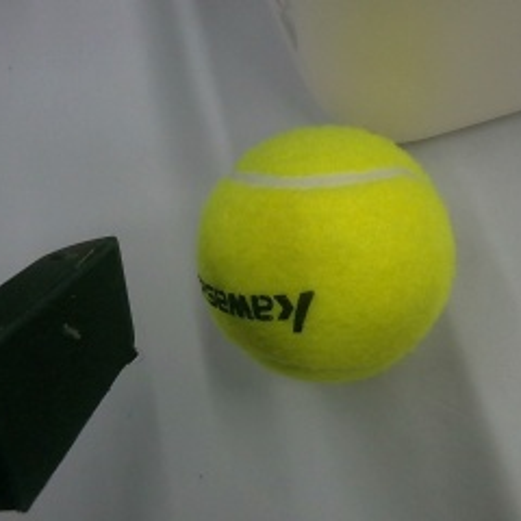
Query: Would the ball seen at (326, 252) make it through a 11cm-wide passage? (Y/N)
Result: Y
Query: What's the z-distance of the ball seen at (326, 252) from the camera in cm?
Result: About 9.8cm.
